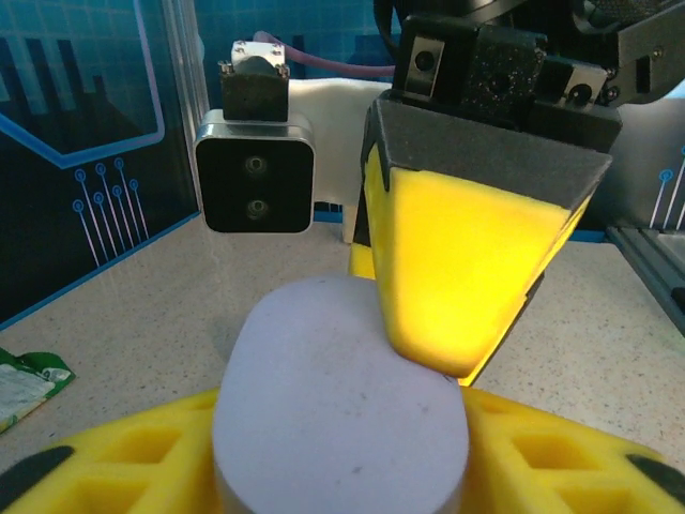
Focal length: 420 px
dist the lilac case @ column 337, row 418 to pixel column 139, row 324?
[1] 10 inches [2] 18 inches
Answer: 2
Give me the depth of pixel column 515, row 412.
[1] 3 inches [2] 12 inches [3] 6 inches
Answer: 1
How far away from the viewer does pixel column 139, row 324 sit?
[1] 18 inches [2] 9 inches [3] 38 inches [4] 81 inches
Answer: 1
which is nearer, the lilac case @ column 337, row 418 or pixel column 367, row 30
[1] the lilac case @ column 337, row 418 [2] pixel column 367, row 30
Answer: 1
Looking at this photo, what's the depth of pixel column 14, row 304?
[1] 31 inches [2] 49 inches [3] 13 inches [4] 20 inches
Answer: 4
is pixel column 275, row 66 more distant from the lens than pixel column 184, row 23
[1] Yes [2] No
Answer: 2
